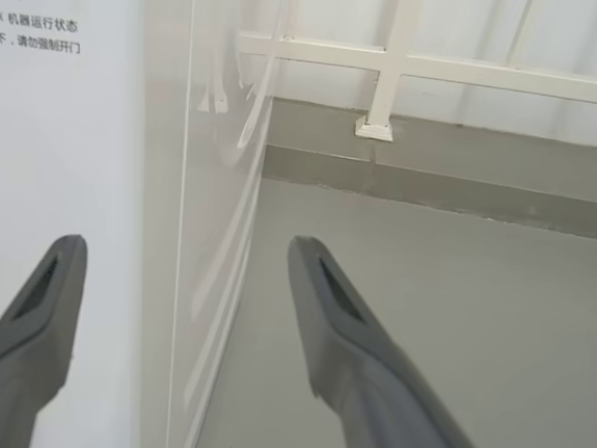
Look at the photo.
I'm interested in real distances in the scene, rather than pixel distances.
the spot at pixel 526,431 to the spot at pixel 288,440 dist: 0.287 m.
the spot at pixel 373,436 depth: 0.072 m.
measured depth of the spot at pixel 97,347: 0.215 m.
